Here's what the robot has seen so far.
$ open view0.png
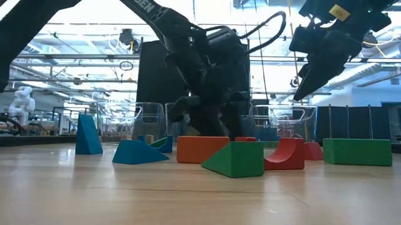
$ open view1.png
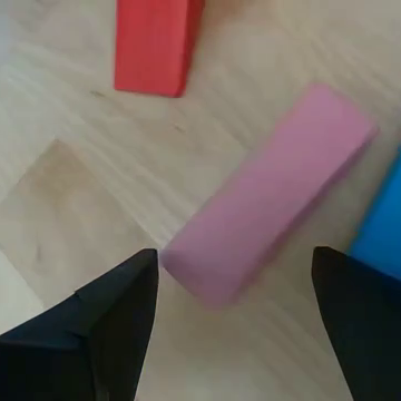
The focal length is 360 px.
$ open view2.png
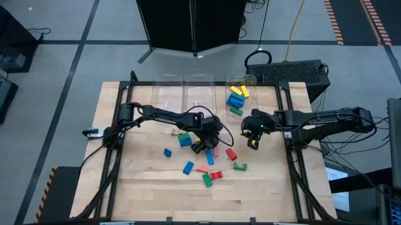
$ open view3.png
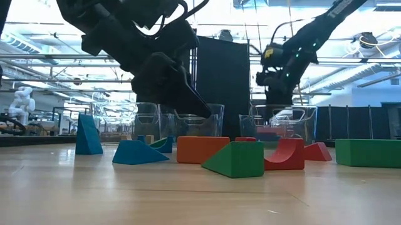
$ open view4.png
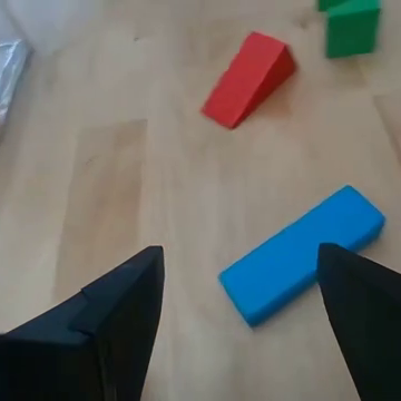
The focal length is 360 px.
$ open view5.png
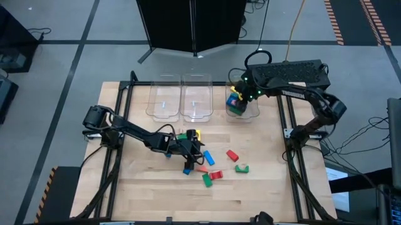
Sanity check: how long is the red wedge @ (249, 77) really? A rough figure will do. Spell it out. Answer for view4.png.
sixty millimetres

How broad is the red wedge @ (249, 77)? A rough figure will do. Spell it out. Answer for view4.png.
thirty-one millimetres

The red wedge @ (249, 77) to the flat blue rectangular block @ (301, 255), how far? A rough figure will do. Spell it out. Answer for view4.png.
one hundred seventeen millimetres

